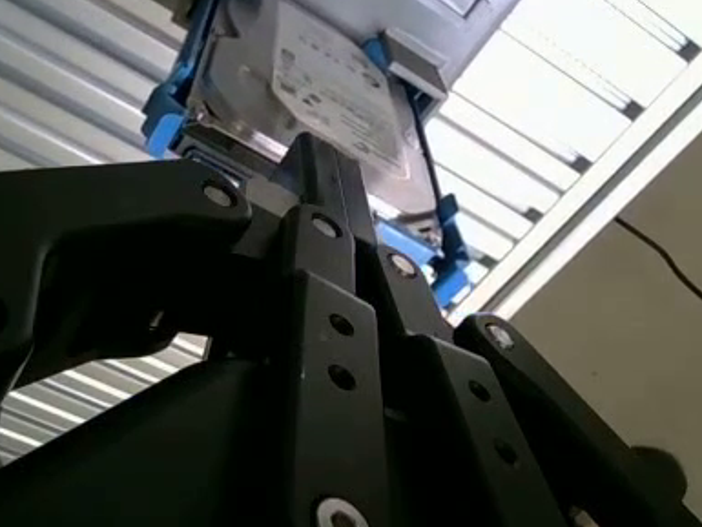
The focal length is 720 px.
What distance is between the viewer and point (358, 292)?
127 mm

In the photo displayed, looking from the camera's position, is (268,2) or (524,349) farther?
(268,2)

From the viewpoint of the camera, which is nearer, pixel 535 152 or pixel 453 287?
pixel 453 287

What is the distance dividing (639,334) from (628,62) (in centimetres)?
137.3

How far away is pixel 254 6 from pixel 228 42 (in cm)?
5.0

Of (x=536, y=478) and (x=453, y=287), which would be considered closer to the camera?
(x=536, y=478)

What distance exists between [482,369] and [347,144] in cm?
16.2

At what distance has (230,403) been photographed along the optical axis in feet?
0.27

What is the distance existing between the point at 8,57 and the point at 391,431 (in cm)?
33.4

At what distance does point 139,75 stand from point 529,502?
1.080 ft

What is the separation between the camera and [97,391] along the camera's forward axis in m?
0.49

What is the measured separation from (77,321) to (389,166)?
0.18m

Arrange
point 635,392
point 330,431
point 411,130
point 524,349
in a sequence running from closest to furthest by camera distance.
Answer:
point 330,431 → point 524,349 → point 411,130 → point 635,392

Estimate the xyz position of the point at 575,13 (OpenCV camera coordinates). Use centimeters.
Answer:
(11.1, -12.4, 35.6)

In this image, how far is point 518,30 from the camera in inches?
14.10

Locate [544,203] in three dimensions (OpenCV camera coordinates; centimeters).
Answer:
(11.1, -3.5, 42.3)

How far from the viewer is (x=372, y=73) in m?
0.32

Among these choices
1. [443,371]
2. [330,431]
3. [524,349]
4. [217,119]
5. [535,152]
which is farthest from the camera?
[535,152]

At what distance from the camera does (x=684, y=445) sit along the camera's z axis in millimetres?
1877

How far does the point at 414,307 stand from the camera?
11.8cm

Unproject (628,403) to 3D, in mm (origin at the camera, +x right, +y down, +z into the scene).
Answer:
(643, 323, 1770)

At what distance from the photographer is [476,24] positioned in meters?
0.34

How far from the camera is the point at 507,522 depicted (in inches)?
2.94
